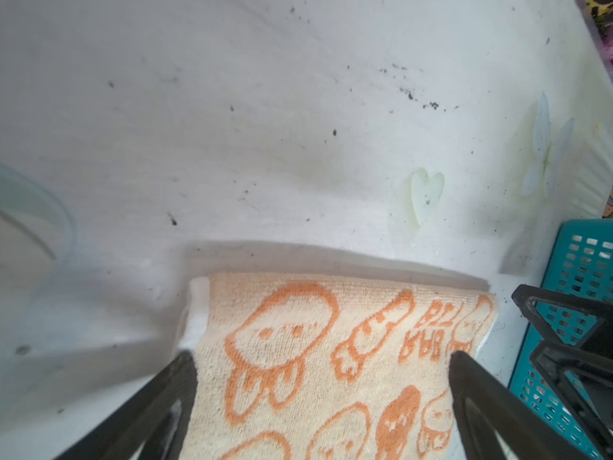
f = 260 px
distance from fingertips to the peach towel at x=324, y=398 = 2.3 inches.
